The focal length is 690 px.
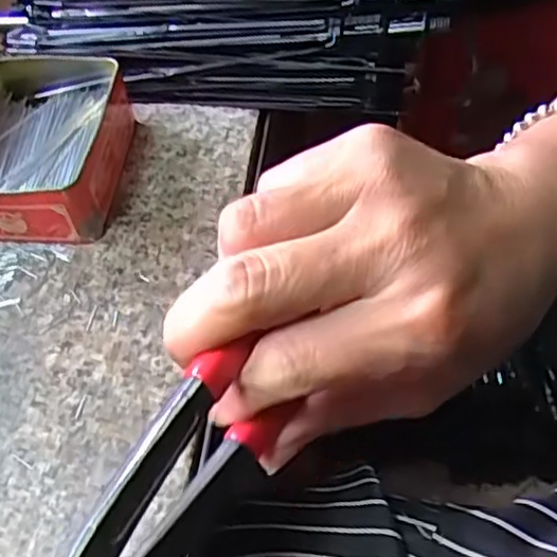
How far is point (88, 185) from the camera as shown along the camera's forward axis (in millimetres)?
399

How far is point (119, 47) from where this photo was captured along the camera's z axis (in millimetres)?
478

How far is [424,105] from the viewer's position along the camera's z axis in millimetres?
1357

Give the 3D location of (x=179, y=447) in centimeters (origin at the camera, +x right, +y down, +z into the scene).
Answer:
(-2.5, 4.2, 17.2)

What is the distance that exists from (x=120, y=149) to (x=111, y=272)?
9.2cm

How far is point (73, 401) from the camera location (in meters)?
0.35

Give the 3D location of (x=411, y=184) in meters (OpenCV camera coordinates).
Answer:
(0.037, -0.026, 0.192)

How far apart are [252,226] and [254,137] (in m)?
0.28

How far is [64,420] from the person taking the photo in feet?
1.14

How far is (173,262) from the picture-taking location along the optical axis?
1.323 ft

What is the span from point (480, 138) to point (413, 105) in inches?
12.65

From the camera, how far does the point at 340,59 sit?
1.483 feet

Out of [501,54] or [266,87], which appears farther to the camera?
[501,54]

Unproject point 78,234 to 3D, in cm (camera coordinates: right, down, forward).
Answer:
(-11.8, -2.6, 40.6)

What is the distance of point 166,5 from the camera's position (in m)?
0.49

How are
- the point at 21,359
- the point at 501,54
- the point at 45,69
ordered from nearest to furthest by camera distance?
the point at 21,359 → the point at 45,69 → the point at 501,54

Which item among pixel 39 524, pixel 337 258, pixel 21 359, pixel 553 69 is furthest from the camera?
pixel 553 69

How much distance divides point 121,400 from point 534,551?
281 millimetres

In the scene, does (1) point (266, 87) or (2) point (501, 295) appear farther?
(1) point (266, 87)

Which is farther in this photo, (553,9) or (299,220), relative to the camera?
(553,9)

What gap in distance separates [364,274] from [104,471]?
0.21m

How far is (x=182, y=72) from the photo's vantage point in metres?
0.47

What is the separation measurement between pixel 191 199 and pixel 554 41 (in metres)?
1.06
